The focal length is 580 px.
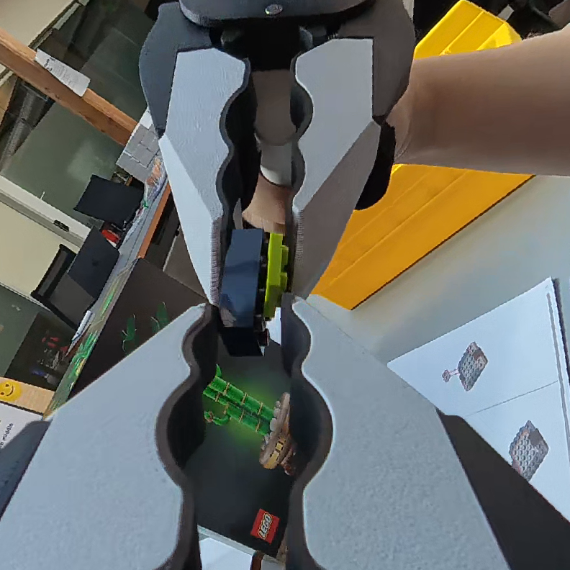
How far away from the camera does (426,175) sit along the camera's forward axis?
1.865ft

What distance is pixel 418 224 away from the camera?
1.995 feet

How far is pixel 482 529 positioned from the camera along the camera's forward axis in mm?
74

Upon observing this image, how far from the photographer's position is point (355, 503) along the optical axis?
7.7 centimetres

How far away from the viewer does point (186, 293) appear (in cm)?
52.9

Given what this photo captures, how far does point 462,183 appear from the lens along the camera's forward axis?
0.571 m

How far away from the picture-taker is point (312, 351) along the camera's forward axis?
0.111 metres

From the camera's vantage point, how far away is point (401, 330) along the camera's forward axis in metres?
0.600
